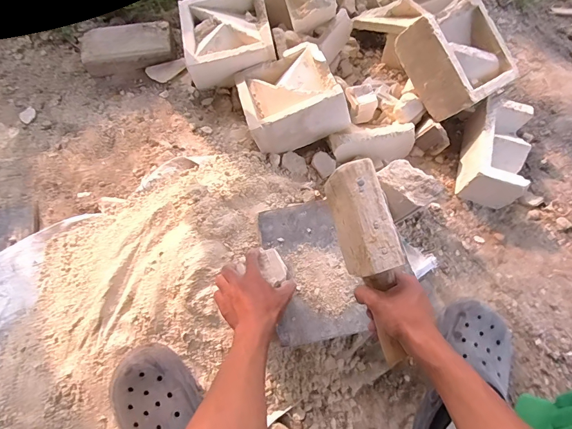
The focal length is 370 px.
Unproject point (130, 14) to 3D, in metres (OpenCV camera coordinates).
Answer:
(-0.403, -0.519, 0.947)

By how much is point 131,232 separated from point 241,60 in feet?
1.41

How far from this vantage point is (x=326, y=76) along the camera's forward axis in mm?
761

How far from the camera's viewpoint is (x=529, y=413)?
1.470ft

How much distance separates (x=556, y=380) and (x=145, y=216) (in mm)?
764

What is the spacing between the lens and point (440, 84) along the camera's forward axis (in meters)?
0.74

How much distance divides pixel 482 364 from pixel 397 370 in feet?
0.43

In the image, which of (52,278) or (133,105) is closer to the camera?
(52,278)

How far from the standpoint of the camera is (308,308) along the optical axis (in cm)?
59.7

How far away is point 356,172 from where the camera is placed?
454 mm

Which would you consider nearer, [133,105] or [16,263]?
[16,263]

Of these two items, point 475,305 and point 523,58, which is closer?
point 475,305

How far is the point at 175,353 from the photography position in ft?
1.88

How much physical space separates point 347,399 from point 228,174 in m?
0.46

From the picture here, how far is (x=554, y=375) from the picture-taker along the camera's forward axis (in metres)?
0.61

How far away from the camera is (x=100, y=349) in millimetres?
578

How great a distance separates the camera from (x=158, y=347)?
54.6 centimetres

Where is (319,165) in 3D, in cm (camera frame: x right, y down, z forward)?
(7.0, -10.1, 75.8)

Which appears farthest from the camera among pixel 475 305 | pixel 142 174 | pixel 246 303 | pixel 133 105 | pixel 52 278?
pixel 133 105

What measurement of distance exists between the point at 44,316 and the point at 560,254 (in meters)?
0.96

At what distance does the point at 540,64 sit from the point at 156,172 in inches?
37.67

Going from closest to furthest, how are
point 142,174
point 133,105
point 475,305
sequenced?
point 475,305, point 142,174, point 133,105

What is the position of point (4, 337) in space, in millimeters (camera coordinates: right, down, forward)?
(-483, 210, 626)
